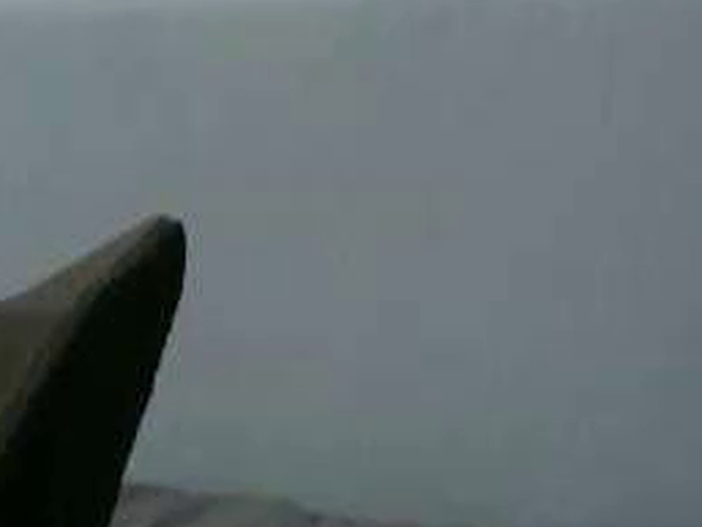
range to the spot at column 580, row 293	672 mm
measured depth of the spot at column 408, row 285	714 mm
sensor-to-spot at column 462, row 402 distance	723 mm
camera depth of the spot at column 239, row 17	716 mm
